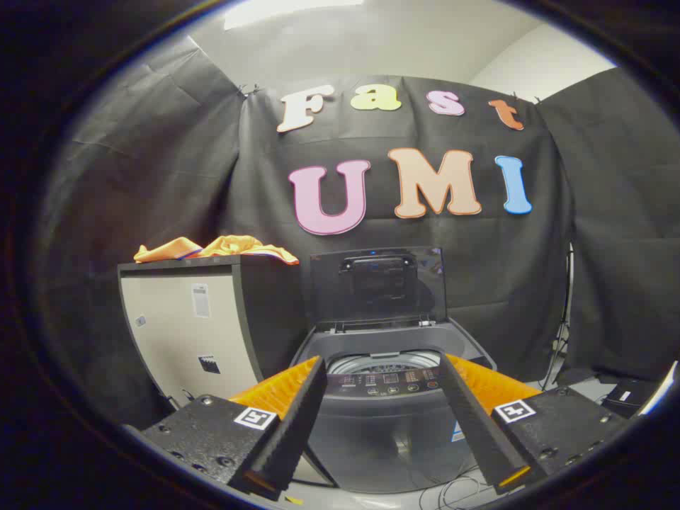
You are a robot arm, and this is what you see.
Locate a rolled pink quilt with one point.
not in view
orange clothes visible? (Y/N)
Y
